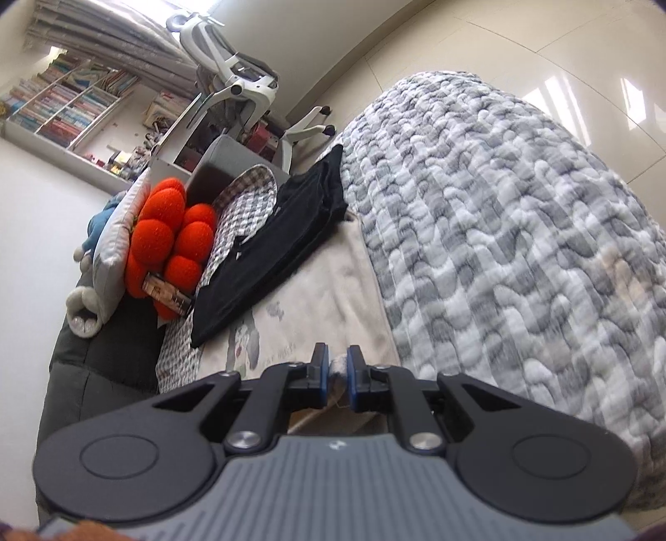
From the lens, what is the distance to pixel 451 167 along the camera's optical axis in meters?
0.245

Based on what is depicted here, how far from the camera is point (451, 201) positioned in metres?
0.231

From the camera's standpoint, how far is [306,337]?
301 millimetres

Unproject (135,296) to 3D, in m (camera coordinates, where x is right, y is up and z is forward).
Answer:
(-0.614, -0.062, 0.812)

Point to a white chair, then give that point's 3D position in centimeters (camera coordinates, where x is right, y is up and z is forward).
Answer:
[233,79], at (-49.1, 95.4, 122.7)

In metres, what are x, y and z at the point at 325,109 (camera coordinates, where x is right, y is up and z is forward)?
(-0.060, 1.043, 1.747)

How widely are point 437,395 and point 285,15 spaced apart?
2.379 metres

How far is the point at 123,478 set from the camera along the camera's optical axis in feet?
0.124

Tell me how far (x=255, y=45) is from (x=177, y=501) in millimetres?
2456

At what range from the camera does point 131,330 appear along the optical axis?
911 millimetres

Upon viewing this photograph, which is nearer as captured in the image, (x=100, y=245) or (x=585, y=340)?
(x=585, y=340)

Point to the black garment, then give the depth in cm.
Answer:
[271,254], 42.2 cm

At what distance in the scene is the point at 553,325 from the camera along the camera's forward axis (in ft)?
0.453

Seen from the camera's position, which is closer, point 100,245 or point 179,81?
point 100,245

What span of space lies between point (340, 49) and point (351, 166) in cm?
207.7

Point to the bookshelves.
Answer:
(66, 108)

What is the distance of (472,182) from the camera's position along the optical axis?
0.731ft

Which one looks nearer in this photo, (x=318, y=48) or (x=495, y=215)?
(x=495, y=215)

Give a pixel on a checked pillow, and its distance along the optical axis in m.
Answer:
[245, 204], 0.847 m

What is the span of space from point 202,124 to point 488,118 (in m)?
2.192

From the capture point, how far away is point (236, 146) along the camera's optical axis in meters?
0.956
